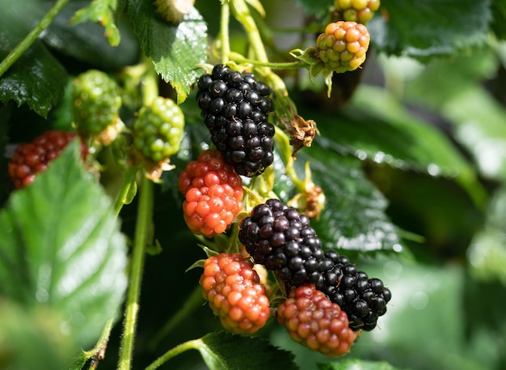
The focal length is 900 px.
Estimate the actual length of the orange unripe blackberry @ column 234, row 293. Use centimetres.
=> 1.9 centimetres
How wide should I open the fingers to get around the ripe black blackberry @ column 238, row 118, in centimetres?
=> 1.6 centimetres
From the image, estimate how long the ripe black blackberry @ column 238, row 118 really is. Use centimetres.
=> 2.7 centimetres
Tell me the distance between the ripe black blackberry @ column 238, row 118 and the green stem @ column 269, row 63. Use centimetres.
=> 1.8 centimetres
